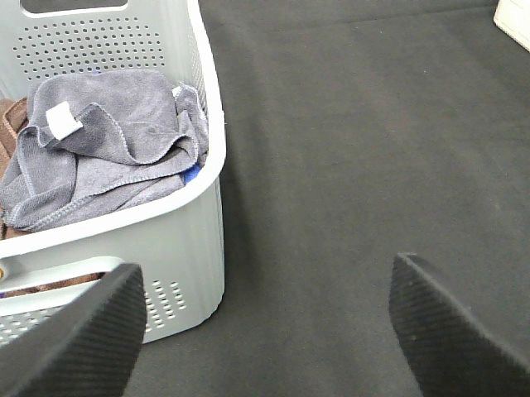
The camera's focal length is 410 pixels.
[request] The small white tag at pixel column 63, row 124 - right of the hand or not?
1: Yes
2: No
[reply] 2
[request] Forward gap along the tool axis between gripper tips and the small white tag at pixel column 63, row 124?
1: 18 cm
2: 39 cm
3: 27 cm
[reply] 3
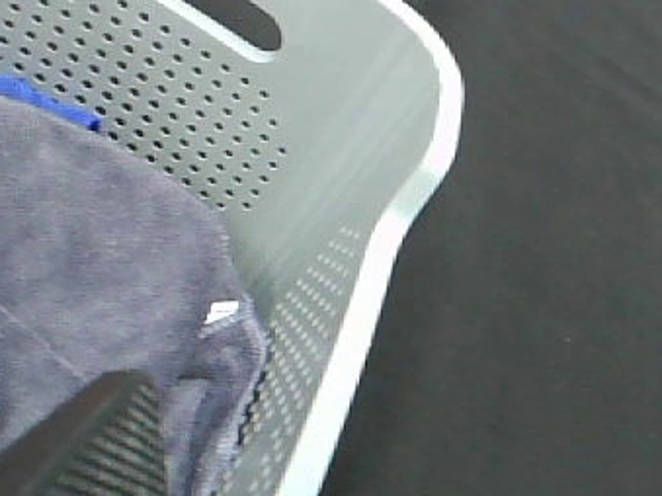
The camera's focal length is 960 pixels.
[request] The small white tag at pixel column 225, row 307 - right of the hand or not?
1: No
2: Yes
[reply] 1
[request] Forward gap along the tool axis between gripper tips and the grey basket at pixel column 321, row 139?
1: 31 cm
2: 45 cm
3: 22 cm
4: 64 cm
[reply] 1
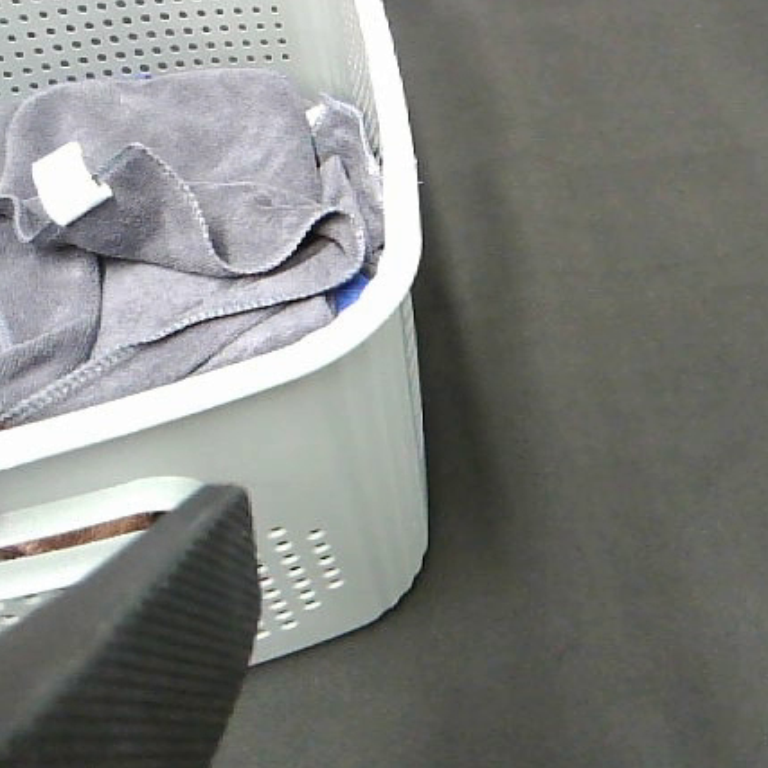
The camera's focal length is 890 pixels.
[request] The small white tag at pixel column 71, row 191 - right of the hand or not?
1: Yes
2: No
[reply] 2
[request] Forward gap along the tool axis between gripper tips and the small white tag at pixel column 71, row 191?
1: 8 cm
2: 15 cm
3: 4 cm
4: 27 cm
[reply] 4
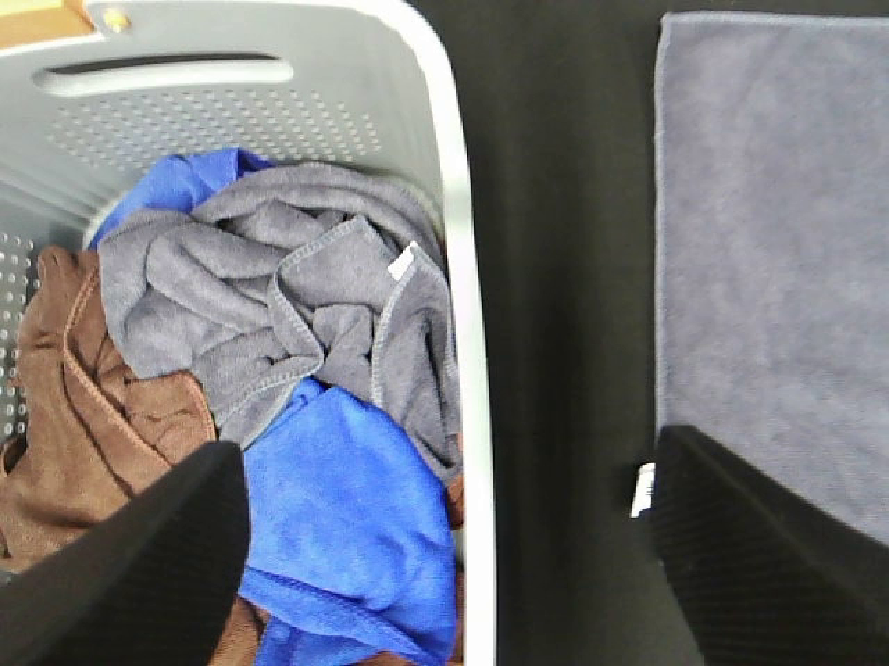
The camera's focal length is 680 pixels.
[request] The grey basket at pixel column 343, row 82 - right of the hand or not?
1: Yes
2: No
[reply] 2
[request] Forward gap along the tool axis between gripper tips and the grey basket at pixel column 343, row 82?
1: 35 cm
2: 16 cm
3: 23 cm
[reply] 3
